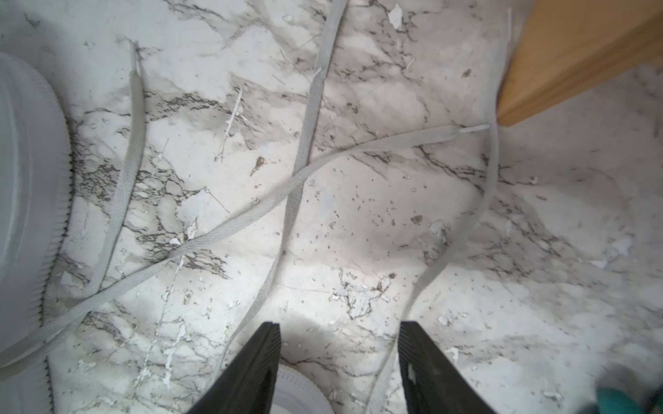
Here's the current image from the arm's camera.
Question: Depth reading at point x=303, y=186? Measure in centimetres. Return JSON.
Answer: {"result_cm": 14.8}

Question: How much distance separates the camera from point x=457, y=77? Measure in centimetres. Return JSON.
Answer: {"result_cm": 13.7}

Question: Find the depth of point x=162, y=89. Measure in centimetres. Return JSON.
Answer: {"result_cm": 15.4}

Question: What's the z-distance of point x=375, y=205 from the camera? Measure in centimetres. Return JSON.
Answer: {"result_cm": 14.4}

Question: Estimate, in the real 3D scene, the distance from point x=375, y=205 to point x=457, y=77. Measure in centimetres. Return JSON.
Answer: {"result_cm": 8.5}

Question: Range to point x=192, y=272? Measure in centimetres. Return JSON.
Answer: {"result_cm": 15.7}

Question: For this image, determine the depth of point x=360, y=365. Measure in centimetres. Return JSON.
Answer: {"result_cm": 14.8}

